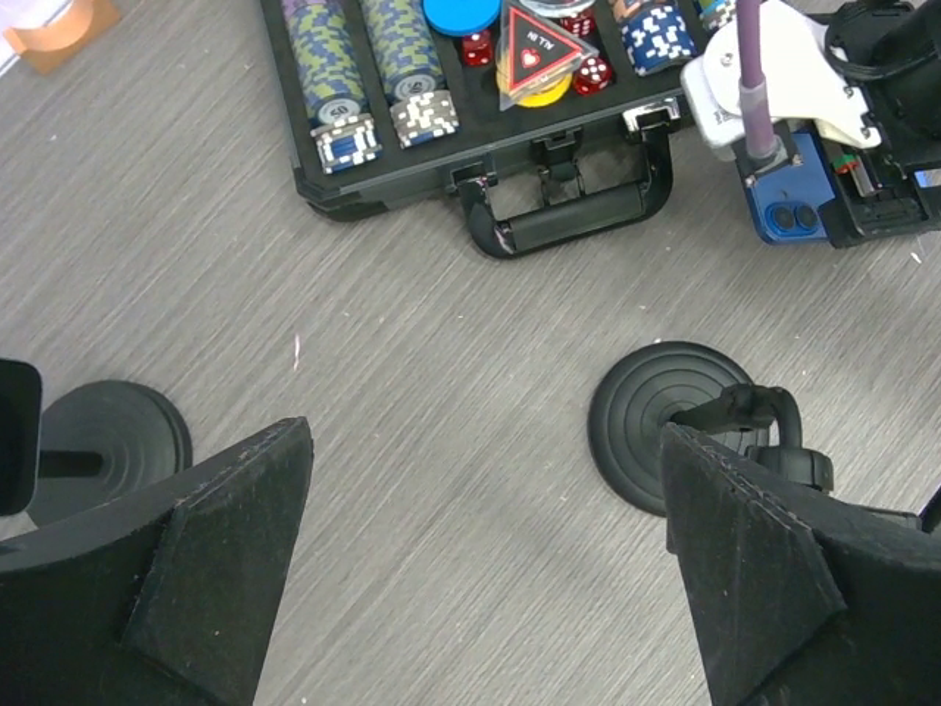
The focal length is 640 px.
Question: Would lining up on the red triangular marker mean heading right? (yes/no)
Answer: Yes.

Question: Does the TCP fall short of the red triangular marker after 68 cm along its heading? (yes/no)
Answer: No.

